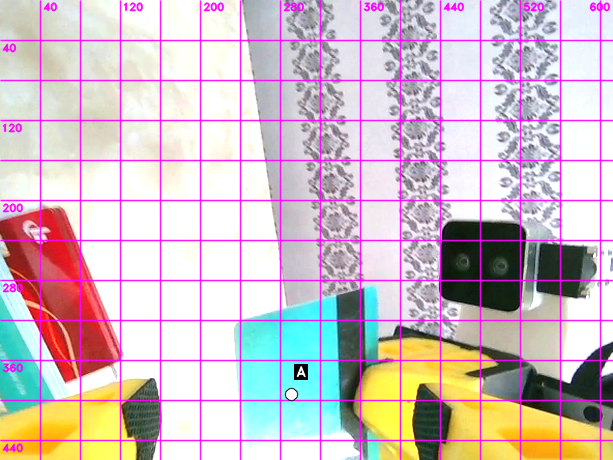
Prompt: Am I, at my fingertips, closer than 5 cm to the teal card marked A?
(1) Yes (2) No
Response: (1)

